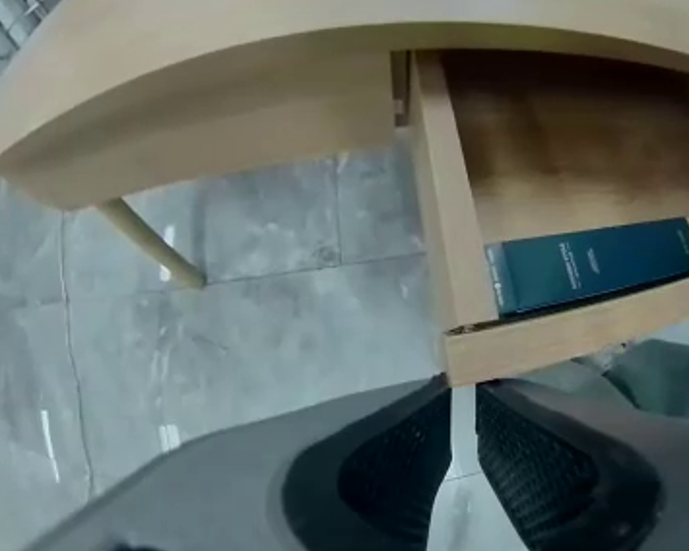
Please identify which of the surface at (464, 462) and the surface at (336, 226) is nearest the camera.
the surface at (464, 462)
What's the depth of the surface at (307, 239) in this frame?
roughly 22.8 inches
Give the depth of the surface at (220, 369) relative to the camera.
roughly 22.3 inches
